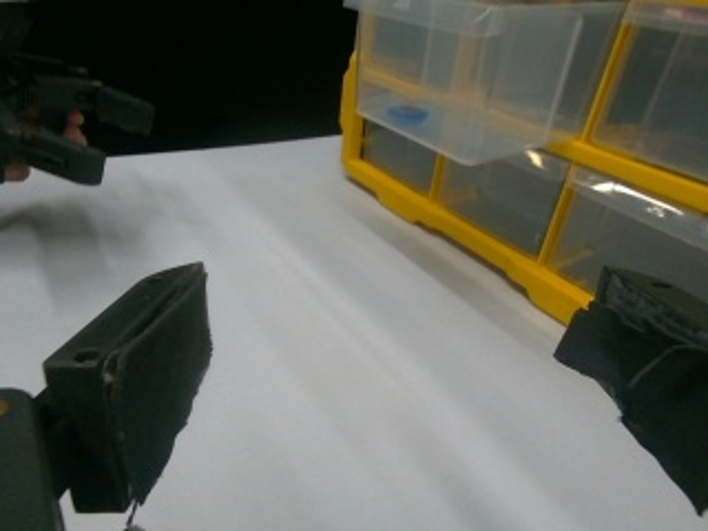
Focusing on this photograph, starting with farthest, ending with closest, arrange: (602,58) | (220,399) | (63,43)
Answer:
1. (63,43)
2. (602,58)
3. (220,399)

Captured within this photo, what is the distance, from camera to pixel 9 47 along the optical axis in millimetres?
302

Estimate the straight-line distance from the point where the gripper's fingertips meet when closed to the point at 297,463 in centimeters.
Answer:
15.0

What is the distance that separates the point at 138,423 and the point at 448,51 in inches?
9.76

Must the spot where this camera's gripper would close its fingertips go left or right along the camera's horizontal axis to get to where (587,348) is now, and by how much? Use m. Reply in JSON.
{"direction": "right", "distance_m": 0.040}

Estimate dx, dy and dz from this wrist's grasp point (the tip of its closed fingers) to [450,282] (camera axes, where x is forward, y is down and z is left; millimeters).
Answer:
(267, 7, -68)

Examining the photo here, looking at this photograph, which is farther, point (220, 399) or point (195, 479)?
point (220, 399)

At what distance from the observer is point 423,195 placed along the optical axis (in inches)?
17.87

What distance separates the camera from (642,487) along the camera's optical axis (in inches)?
9.31

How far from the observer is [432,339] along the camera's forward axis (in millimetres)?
317

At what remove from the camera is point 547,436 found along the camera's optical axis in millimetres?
257

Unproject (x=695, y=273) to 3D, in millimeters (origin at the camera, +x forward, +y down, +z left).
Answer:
(277, 4, -197)

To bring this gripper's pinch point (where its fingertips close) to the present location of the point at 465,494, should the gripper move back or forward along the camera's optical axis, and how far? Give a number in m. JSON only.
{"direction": "forward", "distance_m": 0.111}

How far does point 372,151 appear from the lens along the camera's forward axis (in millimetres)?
505

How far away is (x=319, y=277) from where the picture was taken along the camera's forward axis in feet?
1.203

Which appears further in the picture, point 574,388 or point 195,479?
point 574,388

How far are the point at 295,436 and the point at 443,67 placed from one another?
212 millimetres

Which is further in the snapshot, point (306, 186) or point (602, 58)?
point (306, 186)

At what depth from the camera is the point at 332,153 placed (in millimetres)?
603

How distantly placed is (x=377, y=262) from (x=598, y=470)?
0.213 metres

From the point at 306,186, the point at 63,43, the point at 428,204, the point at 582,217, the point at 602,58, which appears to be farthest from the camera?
the point at 63,43

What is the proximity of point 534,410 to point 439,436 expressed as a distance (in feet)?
0.203

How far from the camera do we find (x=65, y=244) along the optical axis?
1.211 feet

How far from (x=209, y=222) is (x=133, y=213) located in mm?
68

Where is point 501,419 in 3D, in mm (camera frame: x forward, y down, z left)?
(265, 84, -81)

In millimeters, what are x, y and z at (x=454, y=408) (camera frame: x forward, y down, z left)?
(268, 79, -56)

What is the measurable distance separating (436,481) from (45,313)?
10.09 inches
